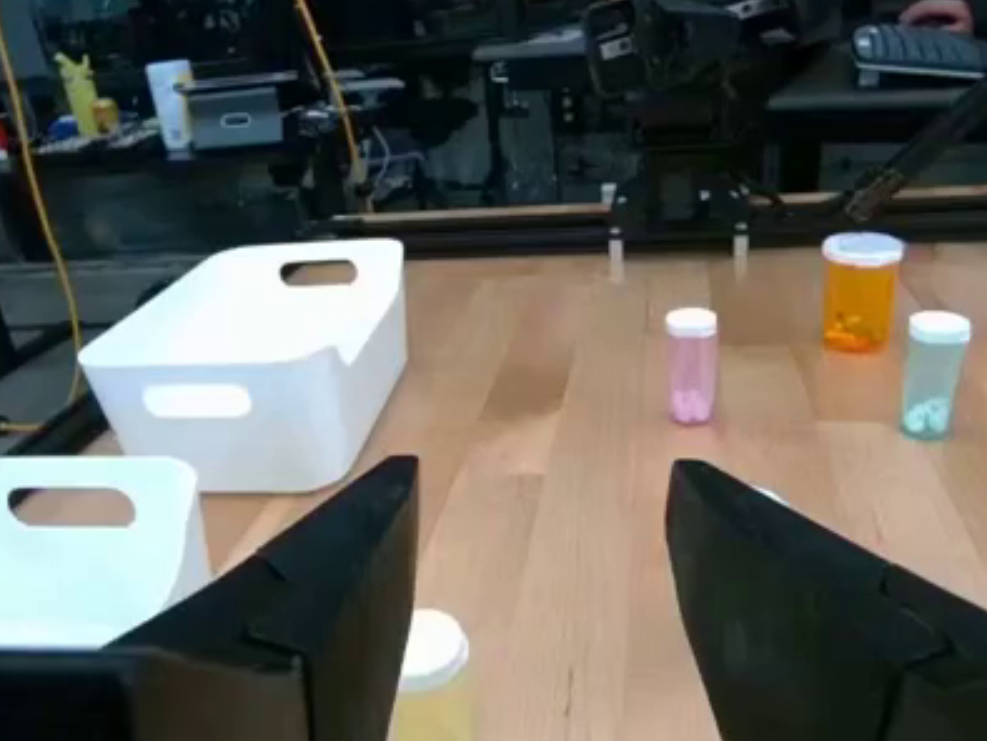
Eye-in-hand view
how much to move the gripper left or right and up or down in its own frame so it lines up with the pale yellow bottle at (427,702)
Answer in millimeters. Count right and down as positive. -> -25, 125
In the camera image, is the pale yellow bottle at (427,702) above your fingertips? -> no
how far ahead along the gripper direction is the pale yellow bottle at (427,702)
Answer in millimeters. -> 96
